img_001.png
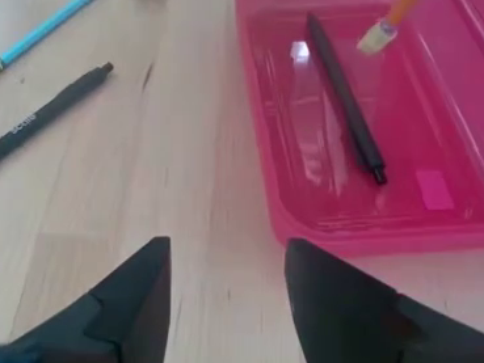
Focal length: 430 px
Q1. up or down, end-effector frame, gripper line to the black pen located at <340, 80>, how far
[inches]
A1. 1.1 inches up

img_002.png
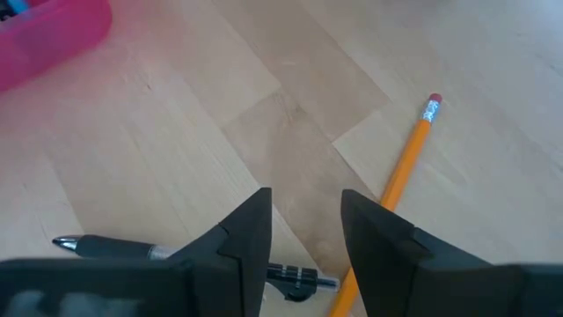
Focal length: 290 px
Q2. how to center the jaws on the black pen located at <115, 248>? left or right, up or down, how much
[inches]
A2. 3.7 inches to the left; 1.5 inches down

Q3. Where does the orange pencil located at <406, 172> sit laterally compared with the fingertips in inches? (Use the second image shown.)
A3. 2.3 inches to the right

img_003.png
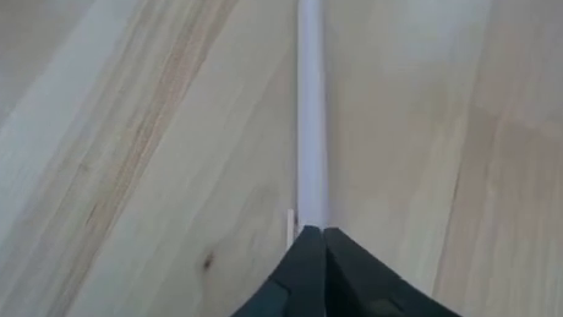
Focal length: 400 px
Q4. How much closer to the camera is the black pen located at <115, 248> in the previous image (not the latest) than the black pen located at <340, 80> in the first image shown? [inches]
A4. 5.1 inches

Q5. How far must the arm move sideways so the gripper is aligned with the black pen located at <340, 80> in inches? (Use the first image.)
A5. 3.4 inches to the right

